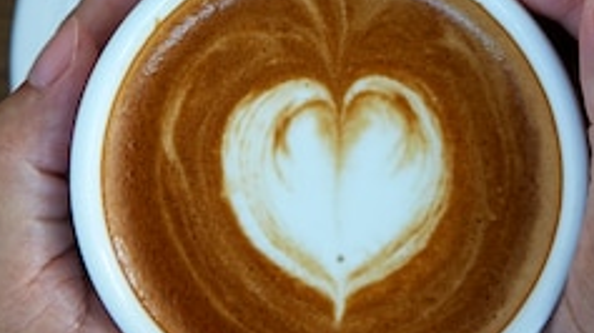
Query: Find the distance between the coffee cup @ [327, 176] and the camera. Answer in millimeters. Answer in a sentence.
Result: The depth of the coffee cup @ [327, 176] is 449 mm.
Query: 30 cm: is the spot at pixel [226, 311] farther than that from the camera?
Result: Yes.
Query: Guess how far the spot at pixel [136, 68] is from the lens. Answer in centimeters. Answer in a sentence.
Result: Measured from the camera, the spot at pixel [136, 68] is 45.3 cm away.
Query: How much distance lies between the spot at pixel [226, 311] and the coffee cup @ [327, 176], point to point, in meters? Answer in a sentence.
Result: As the crow flies, the spot at pixel [226, 311] to the coffee cup @ [327, 176] is 0.033 m.
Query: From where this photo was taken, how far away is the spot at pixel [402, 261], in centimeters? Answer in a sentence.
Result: The depth of the spot at pixel [402, 261] is 44.9 cm.
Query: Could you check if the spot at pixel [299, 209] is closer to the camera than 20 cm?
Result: No.
